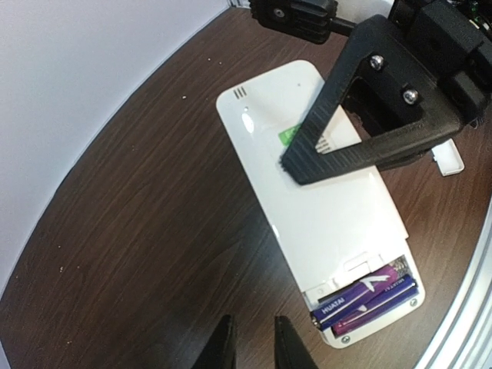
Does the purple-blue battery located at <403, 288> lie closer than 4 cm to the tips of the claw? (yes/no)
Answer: no
